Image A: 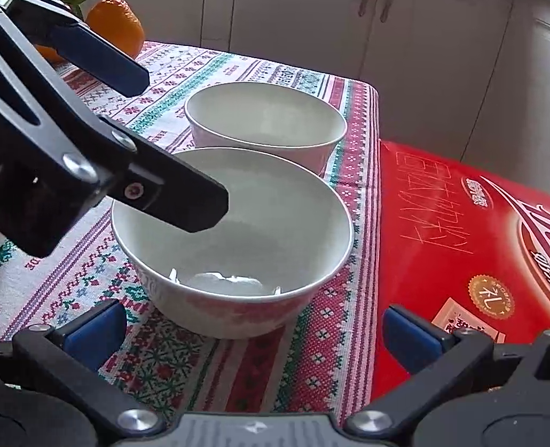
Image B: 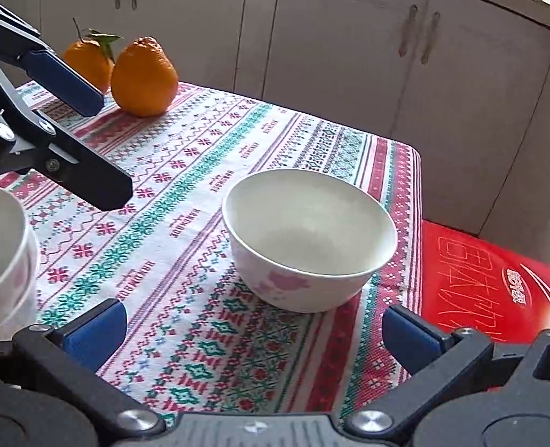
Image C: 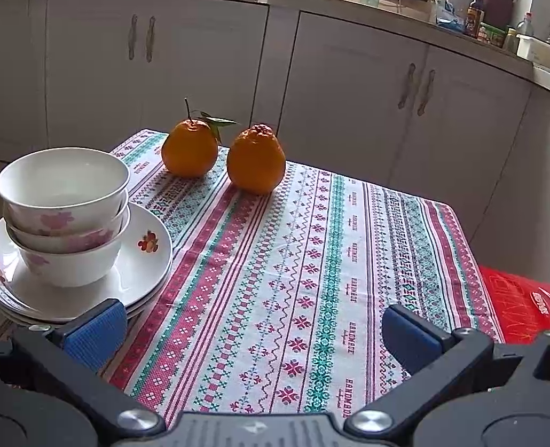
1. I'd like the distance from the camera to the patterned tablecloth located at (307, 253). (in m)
Approx. 0.464 m
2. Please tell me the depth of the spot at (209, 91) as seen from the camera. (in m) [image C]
Approx. 1.153 m
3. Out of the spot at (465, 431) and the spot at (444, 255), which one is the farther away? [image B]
The spot at (444, 255)
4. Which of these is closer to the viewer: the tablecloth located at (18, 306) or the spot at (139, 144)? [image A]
The spot at (139, 144)
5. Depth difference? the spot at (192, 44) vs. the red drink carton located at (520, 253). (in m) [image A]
Approx. 0.774 m
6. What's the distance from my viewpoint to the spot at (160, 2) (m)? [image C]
Approx. 1.010 m
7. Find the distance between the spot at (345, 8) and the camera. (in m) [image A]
Approx. 0.943 m
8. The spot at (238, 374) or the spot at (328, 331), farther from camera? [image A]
The spot at (328, 331)
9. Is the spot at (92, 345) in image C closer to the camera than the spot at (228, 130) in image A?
Yes
